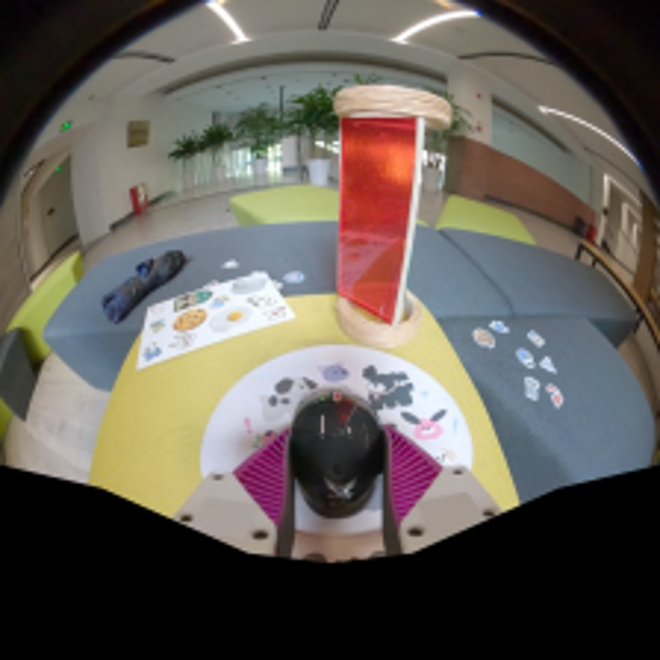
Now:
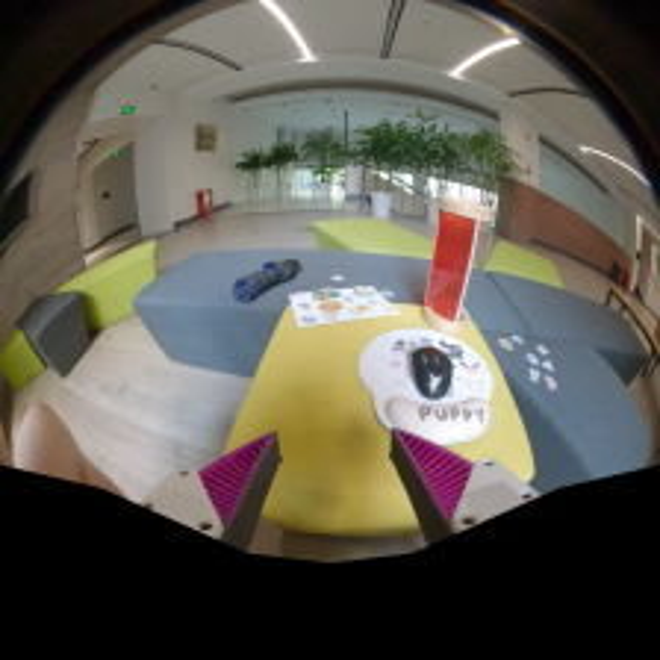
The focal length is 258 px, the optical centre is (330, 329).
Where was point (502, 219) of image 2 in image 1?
[451, 177]
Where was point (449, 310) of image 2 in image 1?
[382, 303]
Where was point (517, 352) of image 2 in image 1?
[502, 349]
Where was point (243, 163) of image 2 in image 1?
[176, 151]
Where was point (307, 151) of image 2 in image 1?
[241, 129]
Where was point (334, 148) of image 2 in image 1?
[269, 123]
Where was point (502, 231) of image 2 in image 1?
[452, 189]
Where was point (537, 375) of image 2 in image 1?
[536, 387]
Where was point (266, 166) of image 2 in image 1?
[200, 151]
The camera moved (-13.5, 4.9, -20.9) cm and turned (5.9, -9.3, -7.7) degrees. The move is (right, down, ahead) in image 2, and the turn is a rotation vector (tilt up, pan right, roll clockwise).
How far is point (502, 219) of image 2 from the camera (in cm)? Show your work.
Same point in image 1: (451, 177)
Lens distortion: too large to triangulate
Depth: about 379.4 cm
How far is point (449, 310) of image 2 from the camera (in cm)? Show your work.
Same point in image 1: (382, 303)
Lens distortion: too large to triangulate
Depth: about 46.2 cm
